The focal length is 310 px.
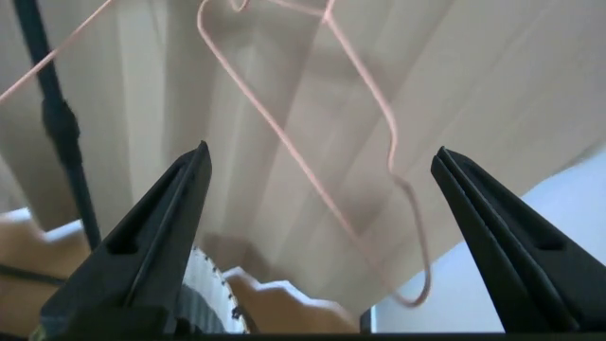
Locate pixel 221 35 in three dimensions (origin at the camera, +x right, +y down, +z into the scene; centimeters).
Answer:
(-12.3, -20.6, 46.8)

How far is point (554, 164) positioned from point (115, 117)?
90.5 cm

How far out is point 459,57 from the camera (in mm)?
464

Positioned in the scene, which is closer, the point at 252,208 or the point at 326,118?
the point at 326,118

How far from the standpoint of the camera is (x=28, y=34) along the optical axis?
24.9 cm

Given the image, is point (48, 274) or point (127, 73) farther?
point (48, 274)

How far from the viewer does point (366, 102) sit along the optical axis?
0.53m

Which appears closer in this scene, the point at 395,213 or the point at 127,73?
the point at 127,73

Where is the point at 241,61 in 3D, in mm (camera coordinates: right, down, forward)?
(-97, -176, 494)

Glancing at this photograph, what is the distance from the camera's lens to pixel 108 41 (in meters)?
0.54

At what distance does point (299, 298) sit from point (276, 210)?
518mm

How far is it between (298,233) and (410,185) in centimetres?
32.8

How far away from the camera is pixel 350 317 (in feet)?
3.89

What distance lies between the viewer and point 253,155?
643mm

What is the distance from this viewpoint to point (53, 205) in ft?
3.01

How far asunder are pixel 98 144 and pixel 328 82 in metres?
0.56

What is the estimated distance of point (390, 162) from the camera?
2.074 feet

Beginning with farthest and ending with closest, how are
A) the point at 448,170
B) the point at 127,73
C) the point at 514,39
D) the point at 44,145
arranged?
1. the point at 44,145
2. the point at 127,73
3. the point at 514,39
4. the point at 448,170

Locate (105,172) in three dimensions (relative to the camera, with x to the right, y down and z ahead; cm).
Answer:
(-50.4, 0.6, 78.4)

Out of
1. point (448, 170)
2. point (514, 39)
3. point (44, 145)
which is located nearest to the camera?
point (448, 170)

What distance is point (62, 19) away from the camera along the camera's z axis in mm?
496

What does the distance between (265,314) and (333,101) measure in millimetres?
860

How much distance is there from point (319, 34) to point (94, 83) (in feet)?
1.50
